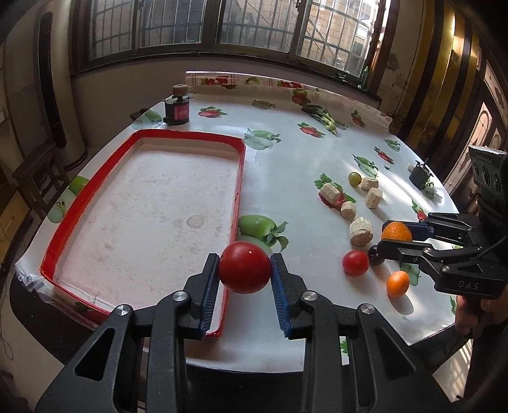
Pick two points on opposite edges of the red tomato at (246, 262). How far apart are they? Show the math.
True span: about 3.1 cm
Edge pixels: (236, 292), (253, 243)
Span in pixels = sqrt((253 - 236)^2 + (292 - 243)^2) = 52 px
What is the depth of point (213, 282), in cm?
9.9
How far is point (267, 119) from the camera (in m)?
0.48
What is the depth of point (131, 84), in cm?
118.2
